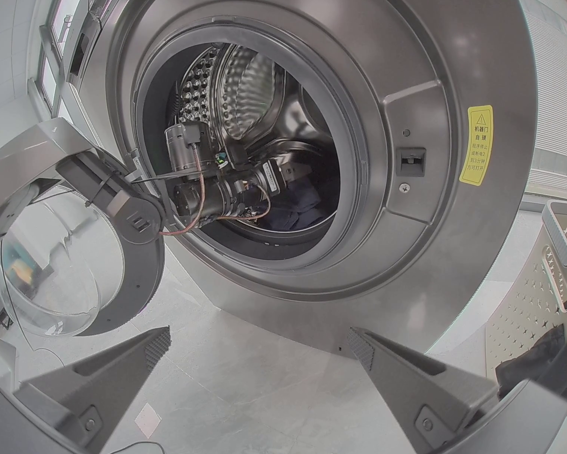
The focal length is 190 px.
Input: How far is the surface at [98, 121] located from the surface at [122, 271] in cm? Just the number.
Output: 30
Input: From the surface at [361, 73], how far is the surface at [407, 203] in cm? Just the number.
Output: 10
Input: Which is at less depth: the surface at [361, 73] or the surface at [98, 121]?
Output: surface at [361, 73]
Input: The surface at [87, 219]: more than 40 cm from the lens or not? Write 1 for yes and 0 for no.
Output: 0
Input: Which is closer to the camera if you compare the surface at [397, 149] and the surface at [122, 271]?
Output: surface at [397, 149]
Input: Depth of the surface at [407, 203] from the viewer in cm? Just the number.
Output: 15
